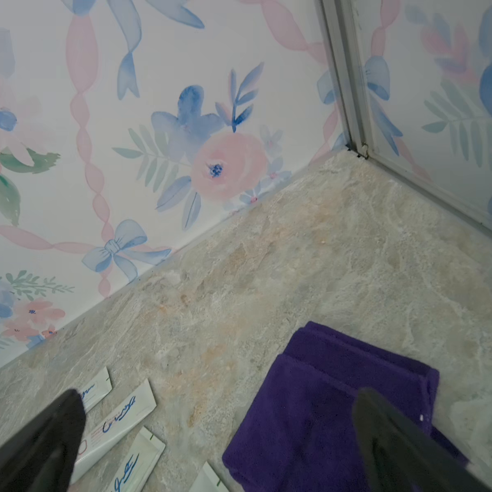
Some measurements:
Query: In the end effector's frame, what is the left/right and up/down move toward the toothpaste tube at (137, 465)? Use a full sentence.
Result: The alignment correction needed for the toothpaste tube at (137, 465) in the end effector's frame is 112 millimetres left and 293 millimetres down.
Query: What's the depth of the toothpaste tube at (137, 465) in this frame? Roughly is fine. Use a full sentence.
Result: From the lens, the toothpaste tube at (137, 465) is about 343 millimetres away.
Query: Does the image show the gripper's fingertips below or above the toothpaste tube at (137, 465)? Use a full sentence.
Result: In the image, the gripper's fingertips are above the toothpaste tube at (137, 465).
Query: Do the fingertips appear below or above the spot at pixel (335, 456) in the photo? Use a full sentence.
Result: The fingertips appear above the spot at pixel (335, 456) in the photo.
